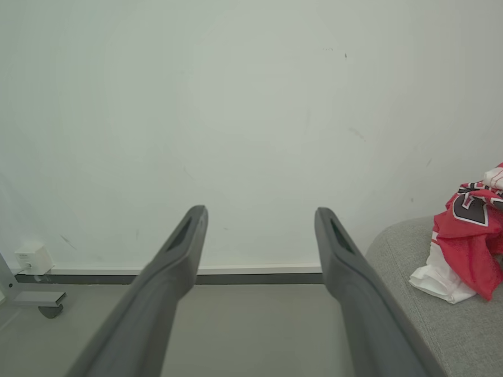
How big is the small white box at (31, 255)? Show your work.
Physical size: about 11.2 cm
Edges: (26, 244), (41, 274)
Size in pixels = sqrt((41 - 26)^2 + (274 - 244)^2) = 34 px
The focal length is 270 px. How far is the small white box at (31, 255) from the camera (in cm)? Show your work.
Depth = focal length * physical size / size in pixels = 270 * 11.2 / 34 = 88.9 cm
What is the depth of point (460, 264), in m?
0.28
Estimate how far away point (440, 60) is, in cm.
52.7
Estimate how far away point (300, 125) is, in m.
0.62
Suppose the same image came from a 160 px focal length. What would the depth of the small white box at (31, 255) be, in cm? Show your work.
Depth = focal length * physical size / size in pixels = 160 * 11.2 / 34 = 52.7 cm
